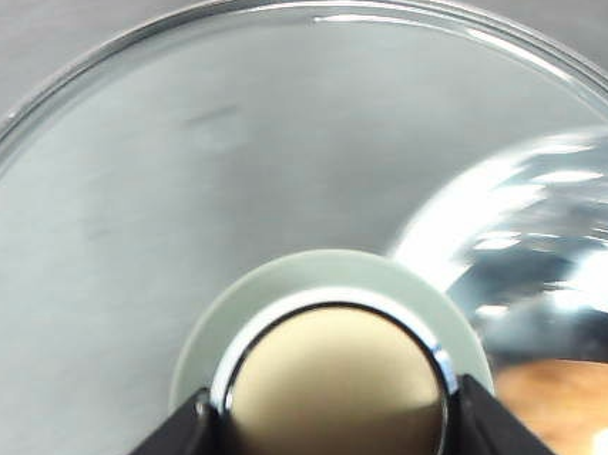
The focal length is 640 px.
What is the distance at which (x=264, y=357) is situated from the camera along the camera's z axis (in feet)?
0.379

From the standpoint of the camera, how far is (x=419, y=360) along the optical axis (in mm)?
115

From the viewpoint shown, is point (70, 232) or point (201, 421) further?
point (70, 232)

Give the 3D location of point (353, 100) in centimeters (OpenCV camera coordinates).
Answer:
(3.3, -8.4, 42.8)

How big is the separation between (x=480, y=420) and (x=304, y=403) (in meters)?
0.031

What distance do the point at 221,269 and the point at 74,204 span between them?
10.2 cm

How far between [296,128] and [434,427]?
0.331 m

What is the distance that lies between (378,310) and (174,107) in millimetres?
343

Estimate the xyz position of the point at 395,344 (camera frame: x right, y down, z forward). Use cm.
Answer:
(1.6, 2.1, 11.5)

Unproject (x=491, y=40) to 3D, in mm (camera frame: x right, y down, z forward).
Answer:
(57, -57, 195)

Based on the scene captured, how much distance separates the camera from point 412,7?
0.195 meters

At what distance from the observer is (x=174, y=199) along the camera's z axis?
41.7 centimetres

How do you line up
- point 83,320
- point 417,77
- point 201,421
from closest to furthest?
point 201,421 → point 83,320 → point 417,77

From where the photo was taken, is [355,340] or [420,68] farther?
[420,68]

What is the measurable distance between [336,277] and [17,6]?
41.6 cm

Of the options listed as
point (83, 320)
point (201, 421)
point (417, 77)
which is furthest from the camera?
point (417, 77)

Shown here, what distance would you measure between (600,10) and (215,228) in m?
0.300

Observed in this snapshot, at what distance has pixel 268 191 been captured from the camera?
41.5 centimetres

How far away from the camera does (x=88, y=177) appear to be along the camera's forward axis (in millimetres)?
423

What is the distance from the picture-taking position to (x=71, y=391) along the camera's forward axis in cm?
38.9

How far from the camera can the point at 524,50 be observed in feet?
0.635

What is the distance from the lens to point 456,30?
0.196 m

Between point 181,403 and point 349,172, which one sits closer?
point 181,403
